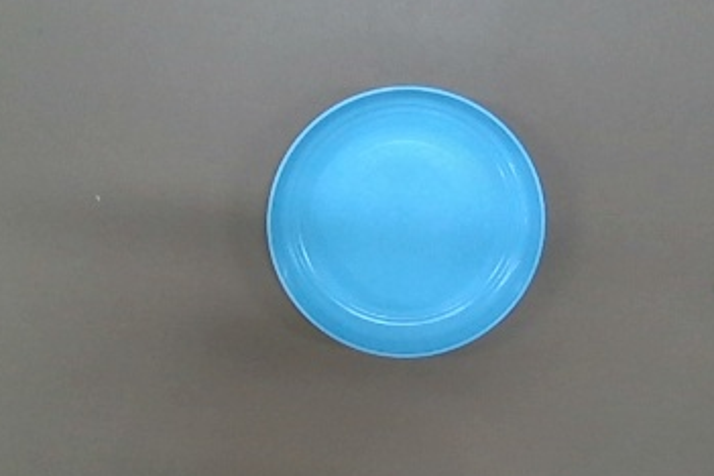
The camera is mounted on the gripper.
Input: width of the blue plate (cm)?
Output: About 19.6 cm.
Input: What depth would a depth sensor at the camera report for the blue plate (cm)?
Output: About 57.4 cm.
